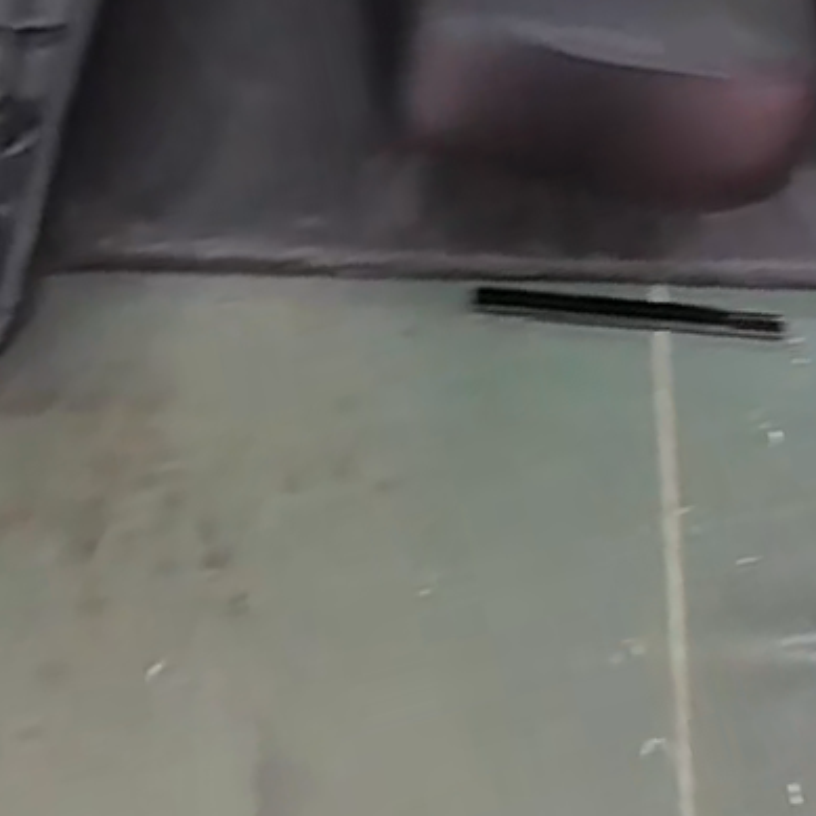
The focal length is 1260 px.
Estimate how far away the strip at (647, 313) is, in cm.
55.7
